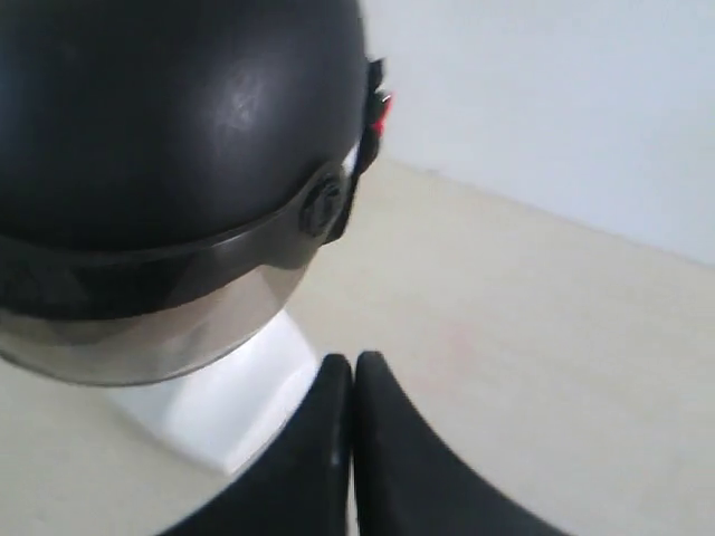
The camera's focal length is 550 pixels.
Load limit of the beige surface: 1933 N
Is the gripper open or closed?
The gripper is closed.

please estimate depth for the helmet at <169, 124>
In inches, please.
8.6

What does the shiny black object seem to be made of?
Hard, glossy plastic

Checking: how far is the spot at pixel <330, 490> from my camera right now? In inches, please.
2.7

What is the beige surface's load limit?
The beige surface's load limit is 1933 N.

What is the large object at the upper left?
It is a black helmet with a clear visor.

